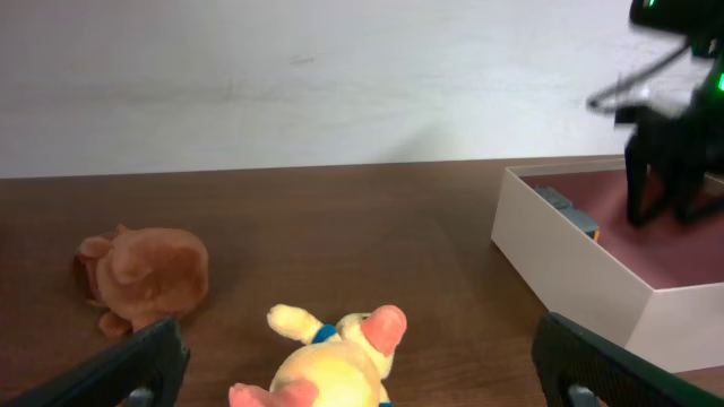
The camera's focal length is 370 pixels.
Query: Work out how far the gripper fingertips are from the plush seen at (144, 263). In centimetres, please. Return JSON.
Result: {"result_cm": 25.9}
